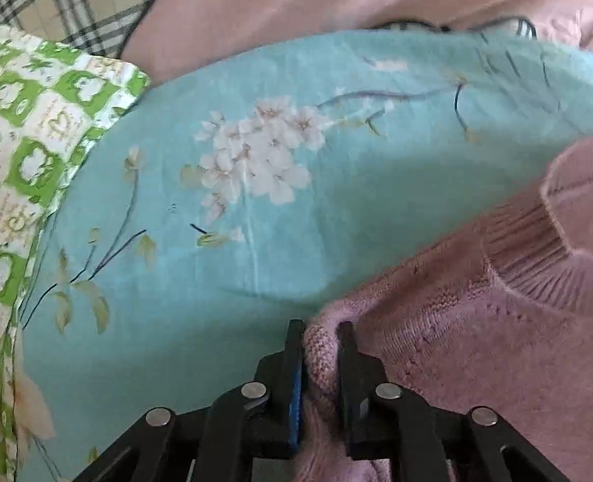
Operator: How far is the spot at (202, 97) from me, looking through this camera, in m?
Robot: 0.176m
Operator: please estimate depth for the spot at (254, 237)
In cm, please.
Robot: 13.3cm
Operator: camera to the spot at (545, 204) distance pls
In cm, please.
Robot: 9.4cm
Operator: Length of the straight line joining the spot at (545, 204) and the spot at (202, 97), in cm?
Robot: 19.2cm
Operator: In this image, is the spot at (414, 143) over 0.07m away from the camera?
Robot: yes
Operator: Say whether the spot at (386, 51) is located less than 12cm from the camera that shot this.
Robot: no
